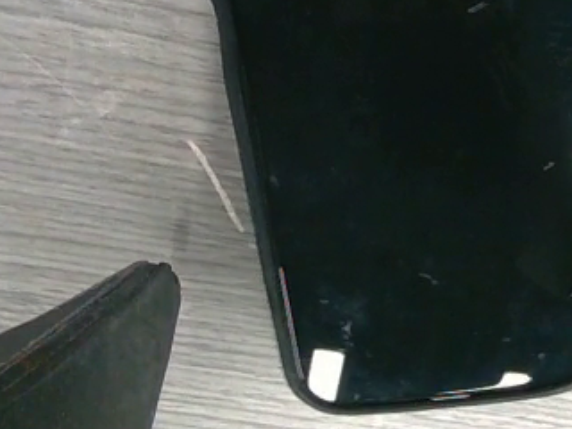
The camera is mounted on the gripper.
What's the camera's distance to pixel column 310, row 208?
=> Depth: 5.7 in.
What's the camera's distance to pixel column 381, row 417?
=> Depth: 7.0 in.
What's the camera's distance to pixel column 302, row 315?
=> Depth: 6.1 in.
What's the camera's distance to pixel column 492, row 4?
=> Depth: 4.9 in.
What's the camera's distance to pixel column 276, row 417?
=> Depth: 7.2 in.
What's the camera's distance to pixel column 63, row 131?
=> Depth: 6.1 in.
